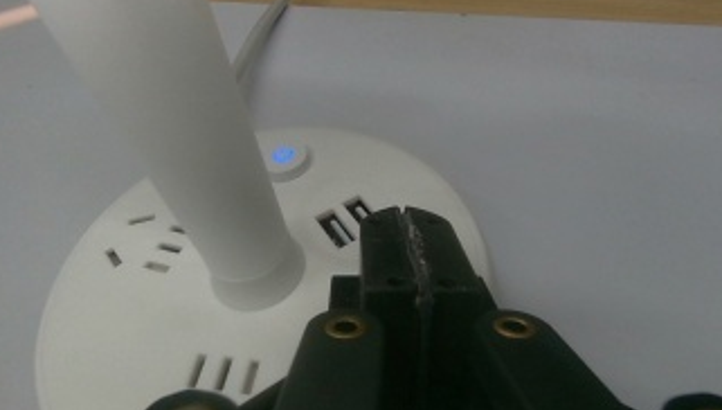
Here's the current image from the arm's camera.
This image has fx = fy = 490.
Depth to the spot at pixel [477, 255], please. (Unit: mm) 105 millimetres
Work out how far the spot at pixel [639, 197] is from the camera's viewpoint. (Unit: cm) 16.8 centimetres
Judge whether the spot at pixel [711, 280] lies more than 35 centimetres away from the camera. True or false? false
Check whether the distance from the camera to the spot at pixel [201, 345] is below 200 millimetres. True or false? true
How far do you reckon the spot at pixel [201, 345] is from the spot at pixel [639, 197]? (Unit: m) 0.148 metres
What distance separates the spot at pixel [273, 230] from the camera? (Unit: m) 0.108 metres
